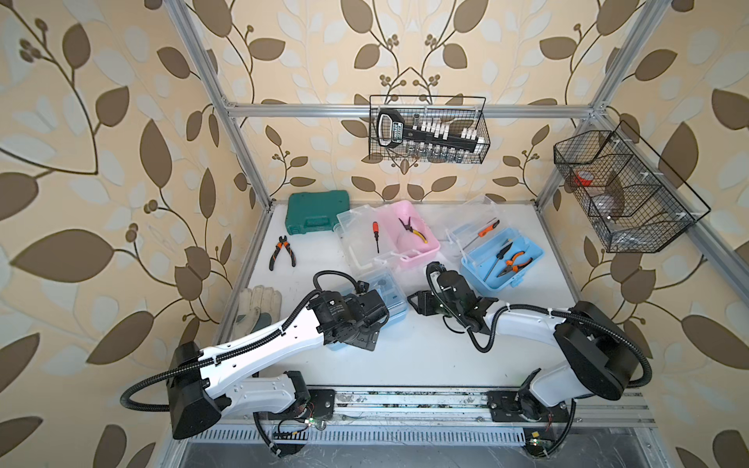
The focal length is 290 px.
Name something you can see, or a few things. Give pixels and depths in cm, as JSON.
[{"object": "green plastic tool case", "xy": [306, 211], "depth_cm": 114.4}, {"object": "orange black needle-nose pliers", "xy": [509, 265], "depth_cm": 101.3}, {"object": "black socket wrench set", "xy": [425, 142], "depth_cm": 88.2}, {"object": "orange handled flat screwdriver", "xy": [488, 229], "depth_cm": 100.4}, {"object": "red tape roll", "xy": [584, 178], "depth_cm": 82.0}, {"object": "aluminium frame post", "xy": [216, 88], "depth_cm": 87.5}]
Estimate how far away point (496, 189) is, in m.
1.206
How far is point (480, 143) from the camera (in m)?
0.841
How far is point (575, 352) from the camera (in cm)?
44.7
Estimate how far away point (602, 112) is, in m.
0.895
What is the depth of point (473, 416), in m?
0.743
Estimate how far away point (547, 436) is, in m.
0.713
